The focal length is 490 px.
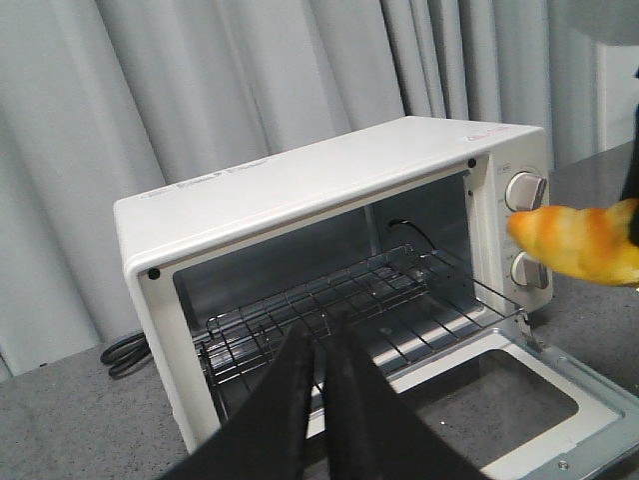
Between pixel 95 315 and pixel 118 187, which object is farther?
pixel 95 315

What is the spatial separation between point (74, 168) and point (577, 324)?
1.936ft

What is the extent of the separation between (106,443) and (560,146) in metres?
0.89

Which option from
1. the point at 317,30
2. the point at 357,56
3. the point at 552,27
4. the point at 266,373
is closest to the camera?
the point at 266,373

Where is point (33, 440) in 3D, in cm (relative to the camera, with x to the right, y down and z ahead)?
(-28.4, 21.8, 49.1)

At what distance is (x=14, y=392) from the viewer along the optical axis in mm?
578

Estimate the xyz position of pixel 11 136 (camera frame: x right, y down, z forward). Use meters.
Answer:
(-0.359, -0.097, 0.579)

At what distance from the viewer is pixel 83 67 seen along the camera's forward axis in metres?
0.56

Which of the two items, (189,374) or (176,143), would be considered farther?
(176,143)

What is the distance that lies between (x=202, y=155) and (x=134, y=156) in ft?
0.28

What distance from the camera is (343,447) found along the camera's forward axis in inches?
2.98

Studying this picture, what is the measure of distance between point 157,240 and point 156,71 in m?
0.36

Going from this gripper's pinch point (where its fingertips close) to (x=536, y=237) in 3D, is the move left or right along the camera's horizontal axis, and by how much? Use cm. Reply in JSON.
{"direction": "right", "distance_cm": 12.7}

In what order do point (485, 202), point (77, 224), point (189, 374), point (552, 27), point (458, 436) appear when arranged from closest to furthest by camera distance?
point (189, 374), point (458, 436), point (485, 202), point (77, 224), point (552, 27)

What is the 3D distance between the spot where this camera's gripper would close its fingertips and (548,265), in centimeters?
21.8

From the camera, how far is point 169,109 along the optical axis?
2.111 ft

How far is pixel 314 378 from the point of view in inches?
3.58

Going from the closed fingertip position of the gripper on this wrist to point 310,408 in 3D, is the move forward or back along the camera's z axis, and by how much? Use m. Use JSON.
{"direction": "back", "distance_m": 0.030}

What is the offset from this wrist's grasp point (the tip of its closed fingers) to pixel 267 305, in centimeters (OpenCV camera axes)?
(-5.8, 6.0, 42.2)

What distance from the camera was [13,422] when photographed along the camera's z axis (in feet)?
1.73

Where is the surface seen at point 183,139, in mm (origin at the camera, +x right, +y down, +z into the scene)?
(-182, -107, 657)

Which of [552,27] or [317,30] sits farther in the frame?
[552,27]

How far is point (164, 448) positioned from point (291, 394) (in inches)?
16.70

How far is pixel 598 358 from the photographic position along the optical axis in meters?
0.44

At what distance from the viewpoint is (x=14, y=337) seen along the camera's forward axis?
60.1 cm

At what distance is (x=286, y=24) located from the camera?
65.2 cm

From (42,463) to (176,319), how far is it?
25.3 cm
